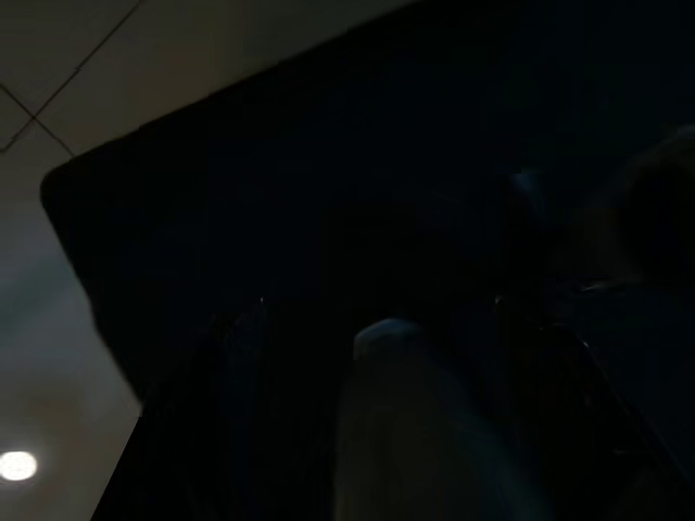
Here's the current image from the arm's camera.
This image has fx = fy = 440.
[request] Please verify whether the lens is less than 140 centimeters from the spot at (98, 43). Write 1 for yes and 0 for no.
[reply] 1
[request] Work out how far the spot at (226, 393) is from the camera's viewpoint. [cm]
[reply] 8.0 centimeters
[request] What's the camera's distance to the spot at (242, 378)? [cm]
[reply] 8.7 centimeters
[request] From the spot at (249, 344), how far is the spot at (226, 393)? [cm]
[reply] 1.5 centimeters
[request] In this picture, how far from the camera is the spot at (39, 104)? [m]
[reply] 0.665 meters
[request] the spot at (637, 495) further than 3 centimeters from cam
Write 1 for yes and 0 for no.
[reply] 1
